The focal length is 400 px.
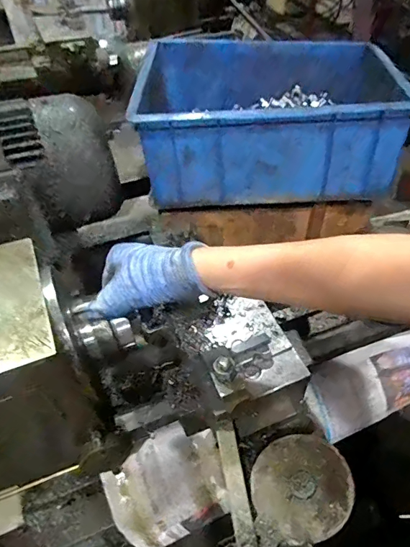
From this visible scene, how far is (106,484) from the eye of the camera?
0.51 m

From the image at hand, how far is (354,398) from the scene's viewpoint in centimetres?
58.3

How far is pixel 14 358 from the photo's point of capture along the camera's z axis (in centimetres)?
33.9

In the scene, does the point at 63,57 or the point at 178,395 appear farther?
the point at 63,57

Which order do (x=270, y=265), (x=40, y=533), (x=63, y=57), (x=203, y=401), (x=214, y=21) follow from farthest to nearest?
(x=214, y=21)
(x=63, y=57)
(x=40, y=533)
(x=203, y=401)
(x=270, y=265)

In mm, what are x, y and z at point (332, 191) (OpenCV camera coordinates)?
(204, -125, 647)

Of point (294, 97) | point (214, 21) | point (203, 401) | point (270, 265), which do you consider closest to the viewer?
point (270, 265)

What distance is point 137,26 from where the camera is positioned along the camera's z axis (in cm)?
123.8

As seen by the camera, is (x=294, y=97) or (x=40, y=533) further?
(x=294, y=97)

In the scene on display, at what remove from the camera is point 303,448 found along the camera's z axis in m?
0.38

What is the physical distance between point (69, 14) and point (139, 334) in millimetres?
966

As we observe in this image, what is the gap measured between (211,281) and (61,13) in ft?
3.55

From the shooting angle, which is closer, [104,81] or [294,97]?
[294,97]

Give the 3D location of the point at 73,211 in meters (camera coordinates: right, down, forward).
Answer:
(-0.202, -0.091, 0.684)

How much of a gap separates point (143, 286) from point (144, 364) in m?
0.28

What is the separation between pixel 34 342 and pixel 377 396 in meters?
0.49

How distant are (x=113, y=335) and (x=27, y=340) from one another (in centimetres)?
9.0

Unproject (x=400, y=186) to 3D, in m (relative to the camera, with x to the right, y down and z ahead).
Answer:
(1.006, -0.433, 2.065)

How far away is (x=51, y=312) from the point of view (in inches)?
14.85

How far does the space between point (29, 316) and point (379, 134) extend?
0.51m

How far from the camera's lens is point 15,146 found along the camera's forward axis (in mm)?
629

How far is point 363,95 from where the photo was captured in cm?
82.9

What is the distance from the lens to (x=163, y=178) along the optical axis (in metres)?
0.65
